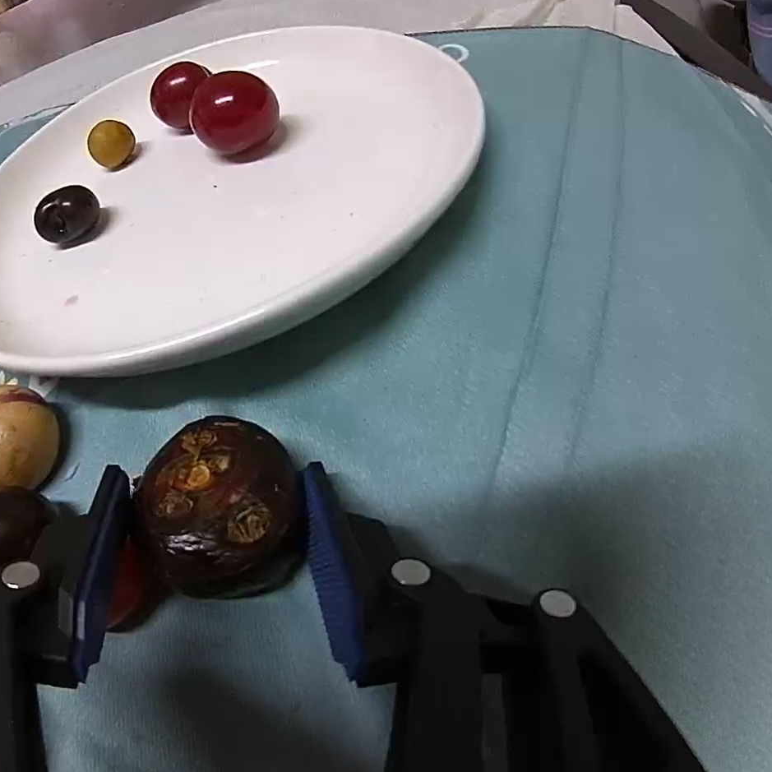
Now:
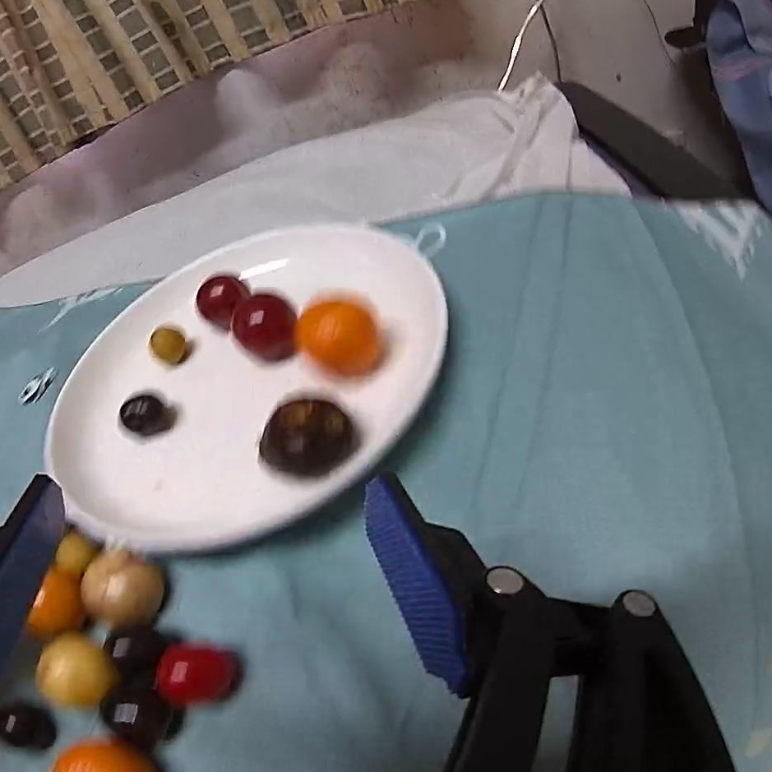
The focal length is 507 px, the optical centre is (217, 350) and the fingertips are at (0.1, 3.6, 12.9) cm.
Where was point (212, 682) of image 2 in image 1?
[119, 592]
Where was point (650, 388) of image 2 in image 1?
[747, 240]
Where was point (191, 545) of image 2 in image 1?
[102, 369]
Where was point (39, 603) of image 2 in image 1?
out of view
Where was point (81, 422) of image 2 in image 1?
out of view
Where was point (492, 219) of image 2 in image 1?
[529, 42]
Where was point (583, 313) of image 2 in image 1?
[653, 143]
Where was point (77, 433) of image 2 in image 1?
out of view
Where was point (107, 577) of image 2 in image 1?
out of view
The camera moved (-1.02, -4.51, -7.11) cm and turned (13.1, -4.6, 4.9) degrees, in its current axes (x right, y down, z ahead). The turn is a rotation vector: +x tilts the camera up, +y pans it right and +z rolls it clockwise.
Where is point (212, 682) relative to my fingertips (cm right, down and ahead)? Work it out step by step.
Match in image 1: (119, 592)
Lens distortion: too large to triangulate
Depth by eye ~ 16.7 cm
Right of the camera ~ -0.2 cm
Down from the camera ~ 12.9 cm
Offset = (right, down, depth) - fingertips = (-0.2, 12.9, 16.7) - (0.1, 3.6, 12.9) = (-0.3, 9.3, 3.8) cm
Would closing now pinch that exact spot? no
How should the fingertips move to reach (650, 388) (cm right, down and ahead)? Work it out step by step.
Match in image 1: (747, 240)
Lens distortion: too large to triangulate
Depth by eye ~ 15.2 cm
Right of the camera ~ 18.0 cm
Down from the camera ~ 1.6 cm
Offset = (right, down, depth) - fingertips = (18.0, 1.6, 15.2) - (0.1, 3.6, 12.9) = (17.9, -2.0, 2.3) cm
Would closing now pinch that exact spot? no
